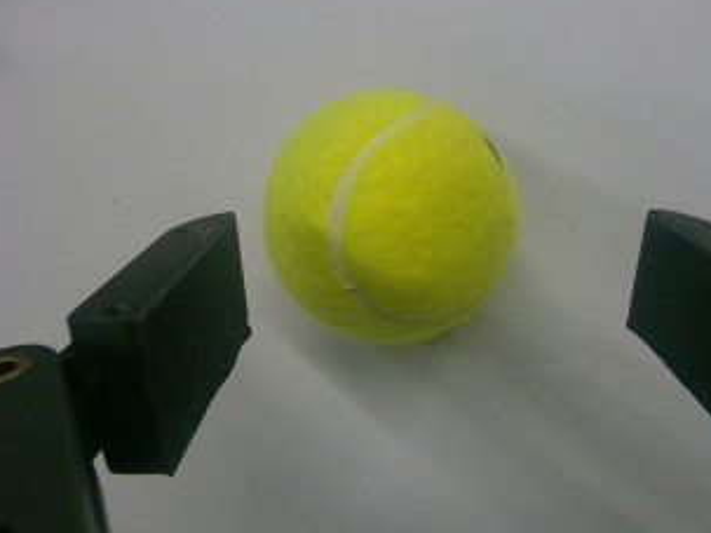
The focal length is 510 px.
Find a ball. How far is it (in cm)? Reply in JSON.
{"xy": [393, 217], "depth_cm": 10.5}
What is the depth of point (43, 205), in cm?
21.0
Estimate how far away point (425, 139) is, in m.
0.109
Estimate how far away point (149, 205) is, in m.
0.198
